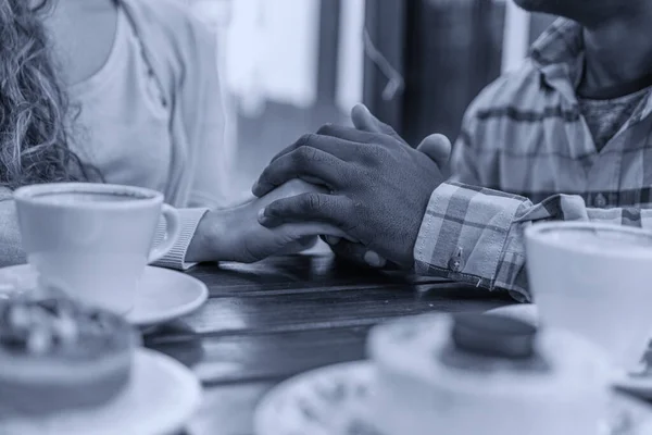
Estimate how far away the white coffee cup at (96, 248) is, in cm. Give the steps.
Edges: (19, 232), (178, 232)
True span ≈ 13.4 cm
Apparent span = 178 − 19 = 159 px
Focal length ≈ 710 px
Depth = focal length × true span ÷ apparent span = 710 × 13.4 ÷ 159 = 59.8 cm
